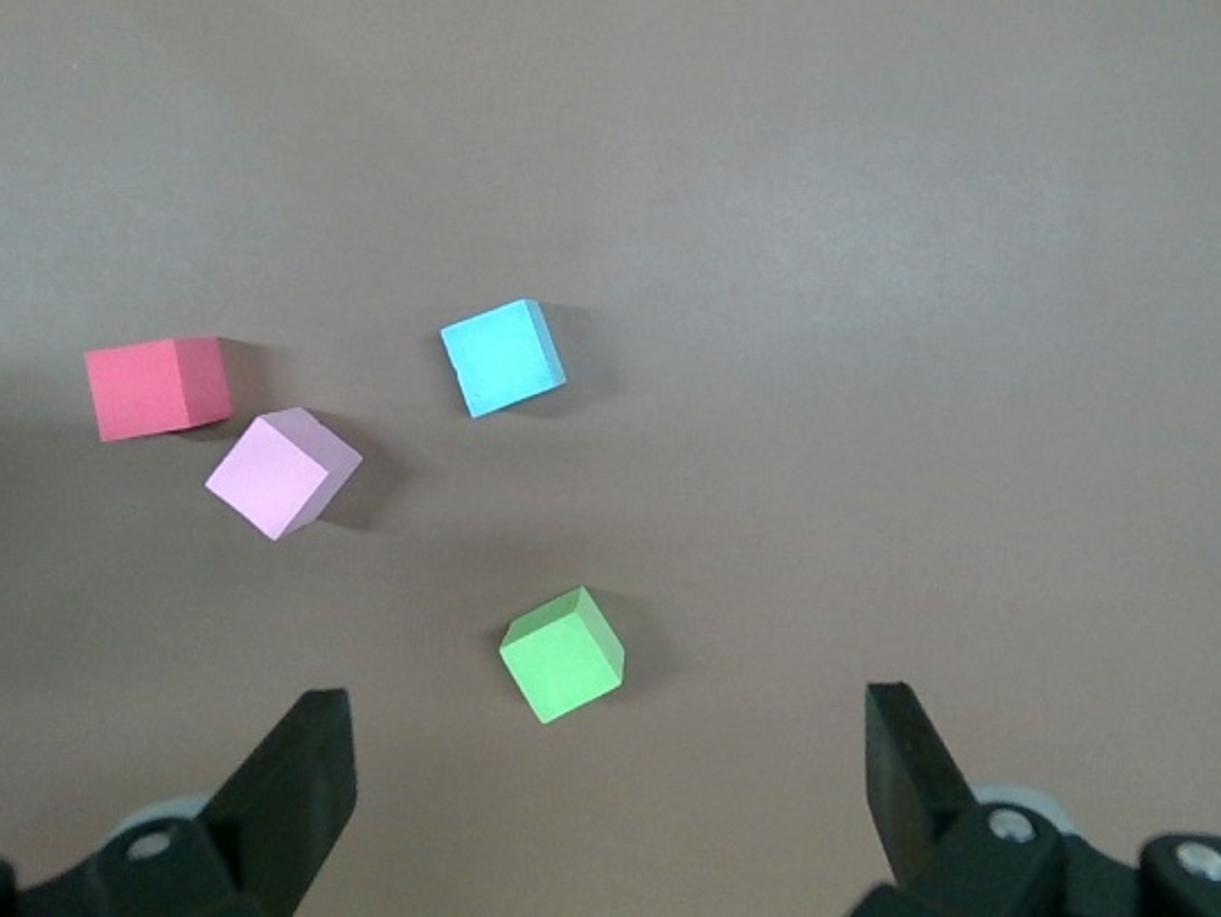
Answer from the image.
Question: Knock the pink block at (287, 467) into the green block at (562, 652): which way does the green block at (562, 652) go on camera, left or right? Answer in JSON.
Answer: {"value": "right"}

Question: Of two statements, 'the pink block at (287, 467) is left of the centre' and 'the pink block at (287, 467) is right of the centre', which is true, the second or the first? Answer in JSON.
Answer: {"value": "the first"}

